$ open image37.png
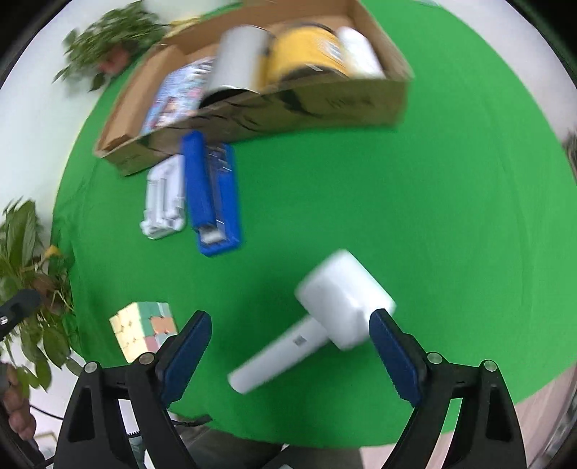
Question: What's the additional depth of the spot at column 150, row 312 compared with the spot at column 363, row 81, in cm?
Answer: 5.6 centimeters.

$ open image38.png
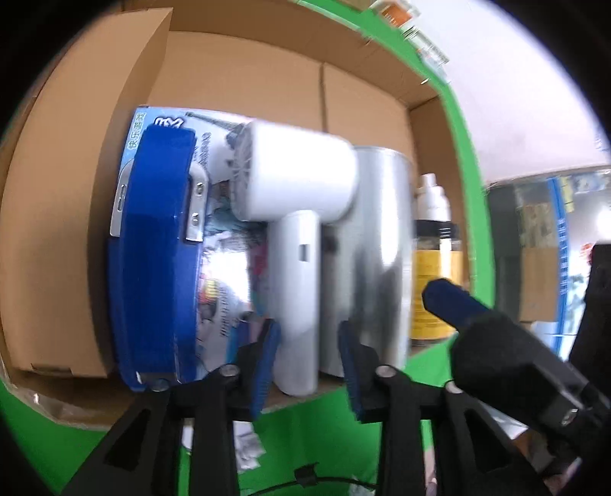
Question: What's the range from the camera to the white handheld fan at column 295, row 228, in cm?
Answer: 11.6 centimeters.

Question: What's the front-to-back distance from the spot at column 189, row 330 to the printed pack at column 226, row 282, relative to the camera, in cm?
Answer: 2.4 centimeters.

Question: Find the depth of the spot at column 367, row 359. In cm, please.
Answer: 8.8 centimeters.

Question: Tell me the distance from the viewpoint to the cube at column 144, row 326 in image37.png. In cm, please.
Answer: 17.6 centimeters.

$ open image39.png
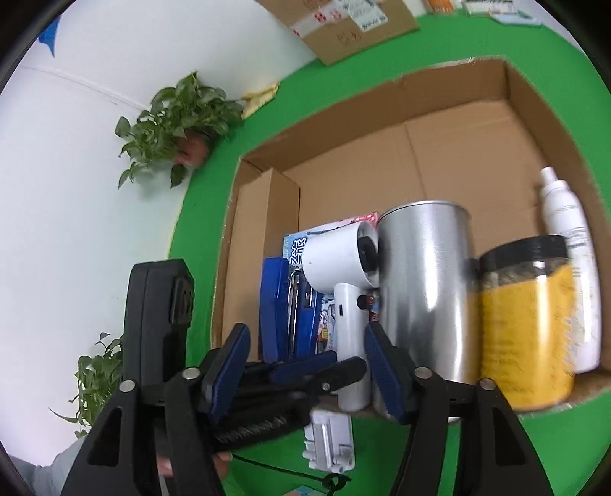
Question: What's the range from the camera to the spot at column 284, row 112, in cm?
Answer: 55.5 centimeters.

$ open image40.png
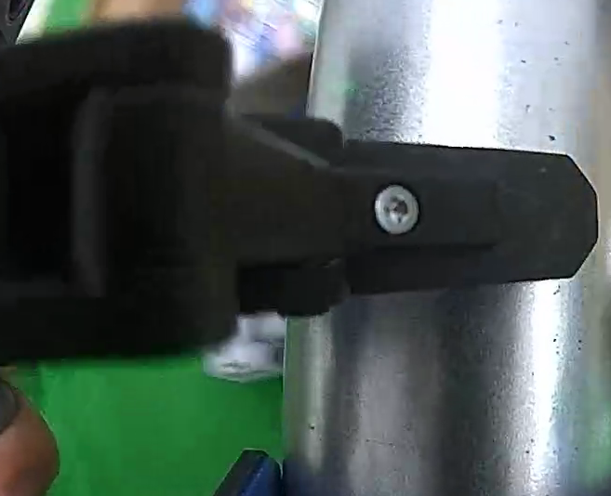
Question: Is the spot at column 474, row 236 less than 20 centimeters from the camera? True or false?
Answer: True.

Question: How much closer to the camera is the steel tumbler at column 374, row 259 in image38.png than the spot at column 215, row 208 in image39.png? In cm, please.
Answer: 49.6 centimeters.

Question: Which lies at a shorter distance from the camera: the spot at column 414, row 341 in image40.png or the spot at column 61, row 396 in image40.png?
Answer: The spot at column 414, row 341 in image40.png.

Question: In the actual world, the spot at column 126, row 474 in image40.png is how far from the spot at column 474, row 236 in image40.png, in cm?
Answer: 39.9 centimeters.

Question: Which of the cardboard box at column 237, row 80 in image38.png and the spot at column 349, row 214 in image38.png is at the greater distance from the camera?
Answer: The cardboard box at column 237, row 80 in image38.png.

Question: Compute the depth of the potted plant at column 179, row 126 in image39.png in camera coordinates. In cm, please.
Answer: 64.7 centimeters.

